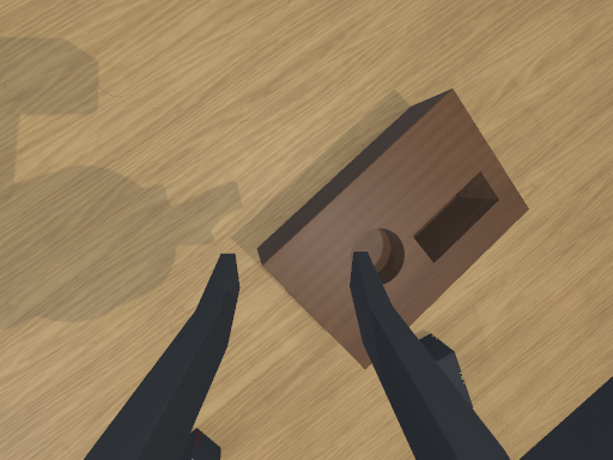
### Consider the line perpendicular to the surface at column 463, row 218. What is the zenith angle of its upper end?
90 deg

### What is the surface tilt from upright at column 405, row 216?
90 deg

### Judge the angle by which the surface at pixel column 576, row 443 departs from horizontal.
90 deg

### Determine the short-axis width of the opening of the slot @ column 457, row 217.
3 centimeters

